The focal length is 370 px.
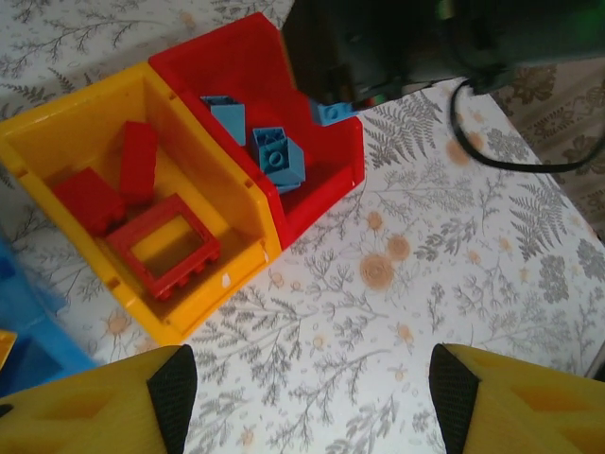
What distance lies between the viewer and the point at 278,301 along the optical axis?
33.5 centimetres

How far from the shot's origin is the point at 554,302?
1.503ft

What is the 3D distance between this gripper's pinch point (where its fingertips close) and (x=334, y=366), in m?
0.258

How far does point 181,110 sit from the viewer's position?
0.901 ft

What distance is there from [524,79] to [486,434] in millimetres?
644

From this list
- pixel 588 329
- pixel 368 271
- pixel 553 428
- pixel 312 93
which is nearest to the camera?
pixel 553 428

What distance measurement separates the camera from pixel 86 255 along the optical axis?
0.221 meters

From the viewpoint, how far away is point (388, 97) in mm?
187

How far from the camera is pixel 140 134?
11.89 inches

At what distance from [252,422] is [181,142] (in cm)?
23.3

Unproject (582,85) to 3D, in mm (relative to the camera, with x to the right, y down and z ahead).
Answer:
(390, -200, 513)

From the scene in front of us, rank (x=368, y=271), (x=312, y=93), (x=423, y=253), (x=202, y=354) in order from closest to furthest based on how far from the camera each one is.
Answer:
(x=312, y=93) → (x=202, y=354) → (x=368, y=271) → (x=423, y=253)

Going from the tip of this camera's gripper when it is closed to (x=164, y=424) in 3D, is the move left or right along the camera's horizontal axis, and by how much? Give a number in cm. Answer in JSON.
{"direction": "left", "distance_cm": 3.1}

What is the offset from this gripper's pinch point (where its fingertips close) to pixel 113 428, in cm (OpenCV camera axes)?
(-3.2, -0.2, -3.6)

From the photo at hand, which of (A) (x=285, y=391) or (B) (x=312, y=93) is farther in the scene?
(A) (x=285, y=391)

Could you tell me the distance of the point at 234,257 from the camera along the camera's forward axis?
290 millimetres

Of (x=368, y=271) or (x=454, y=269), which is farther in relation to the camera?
(x=454, y=269)

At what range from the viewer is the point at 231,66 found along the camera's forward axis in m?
0.357

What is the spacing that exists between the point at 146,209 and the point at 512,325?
413 millimetres

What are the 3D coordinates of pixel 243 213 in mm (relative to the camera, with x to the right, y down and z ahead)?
(-51, -12, 299)

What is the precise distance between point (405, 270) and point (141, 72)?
0.306 m

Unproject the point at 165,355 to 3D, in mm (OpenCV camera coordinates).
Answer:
(-32, 29, 83)

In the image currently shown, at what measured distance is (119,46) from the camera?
14.08 inches

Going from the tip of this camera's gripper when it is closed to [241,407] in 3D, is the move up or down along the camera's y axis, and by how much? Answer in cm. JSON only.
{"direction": "down", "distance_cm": 11.1}

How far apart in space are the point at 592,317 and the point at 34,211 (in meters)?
0.629

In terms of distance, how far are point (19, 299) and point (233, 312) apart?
166 millimetres
